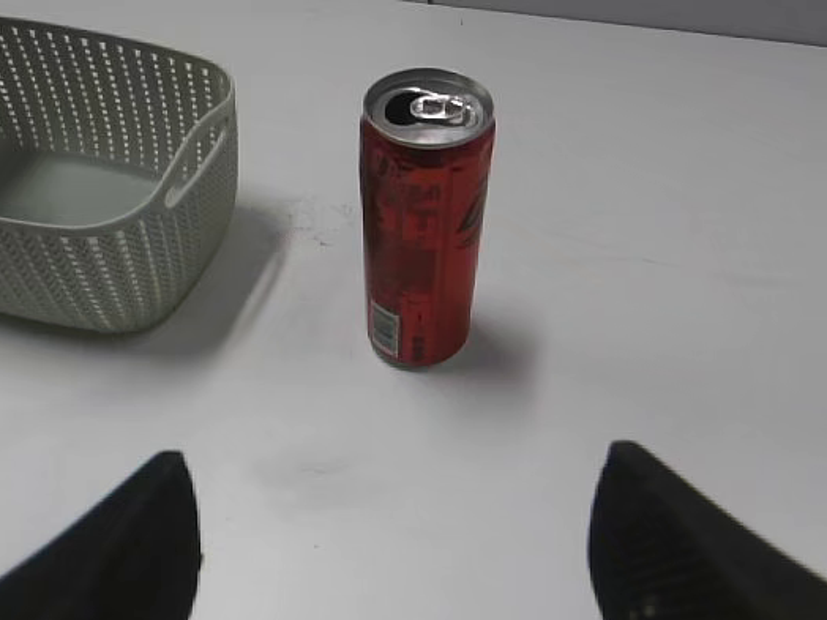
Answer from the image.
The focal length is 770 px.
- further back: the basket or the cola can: basket
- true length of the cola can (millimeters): 143
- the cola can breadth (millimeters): 51
